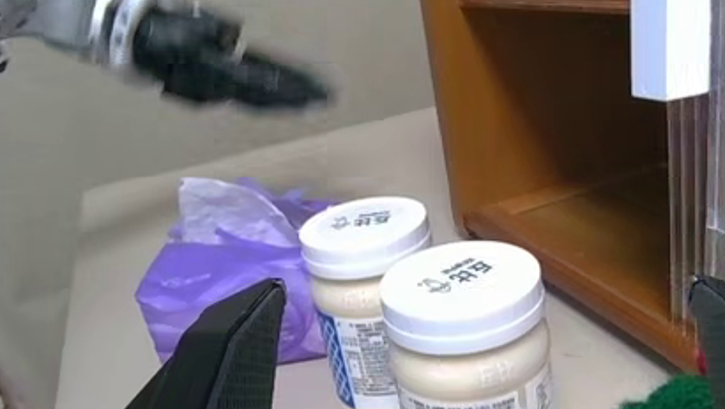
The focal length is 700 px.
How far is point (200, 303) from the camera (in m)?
0.35
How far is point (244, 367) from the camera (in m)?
0.09
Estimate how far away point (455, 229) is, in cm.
49.9
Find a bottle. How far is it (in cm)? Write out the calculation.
Pixel: (465, 301)
Edges: (401, 396), (549, 373)
Span in pixels = √((549 − 401)² + (396 − 373)²) = 150 px
Actual span ≈ 5.3 cm
Depth = focal length × actual span ÷ span in pixels = 700 × 5.3 ÷ 150 = 24.7 cm
